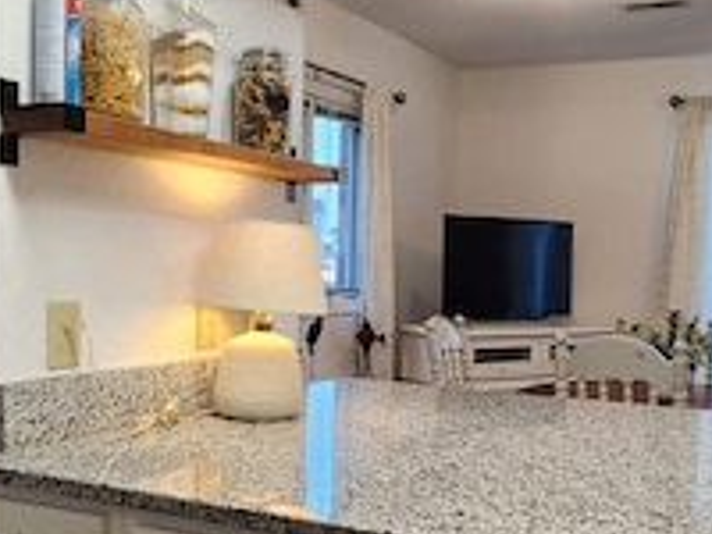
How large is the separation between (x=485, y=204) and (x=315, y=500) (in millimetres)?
4556

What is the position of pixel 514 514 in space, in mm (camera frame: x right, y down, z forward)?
(209, 323, 1189)

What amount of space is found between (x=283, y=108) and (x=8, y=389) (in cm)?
83

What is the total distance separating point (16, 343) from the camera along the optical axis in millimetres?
1548

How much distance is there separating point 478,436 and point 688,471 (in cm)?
40

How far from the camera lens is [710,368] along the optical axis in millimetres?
4273

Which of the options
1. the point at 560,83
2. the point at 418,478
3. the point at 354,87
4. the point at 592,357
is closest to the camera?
the point at 418,478

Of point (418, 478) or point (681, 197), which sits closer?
point (418, 478)

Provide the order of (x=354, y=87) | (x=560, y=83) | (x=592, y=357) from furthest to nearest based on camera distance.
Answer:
(x=560, y=83) → (x=354, y=87) → (x=592, y=357)

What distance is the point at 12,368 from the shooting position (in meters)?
1.54

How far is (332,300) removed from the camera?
438 centimetres

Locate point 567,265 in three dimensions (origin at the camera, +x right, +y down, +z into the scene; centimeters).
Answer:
(122, 0, 529)

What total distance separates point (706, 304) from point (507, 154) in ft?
4.78

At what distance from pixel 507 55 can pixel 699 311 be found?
176cm

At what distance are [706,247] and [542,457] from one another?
12.6 feet

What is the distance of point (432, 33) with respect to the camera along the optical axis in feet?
15.9

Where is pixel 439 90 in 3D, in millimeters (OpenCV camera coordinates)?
(506, -1004, 5472)

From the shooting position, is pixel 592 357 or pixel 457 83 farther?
pixel 457 83

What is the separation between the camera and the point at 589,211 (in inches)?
211

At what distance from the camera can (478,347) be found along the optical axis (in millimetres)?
4650

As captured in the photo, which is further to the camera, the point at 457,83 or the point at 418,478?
the point at 457,83

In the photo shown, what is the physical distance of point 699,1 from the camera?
400cm

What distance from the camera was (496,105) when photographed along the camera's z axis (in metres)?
5.64
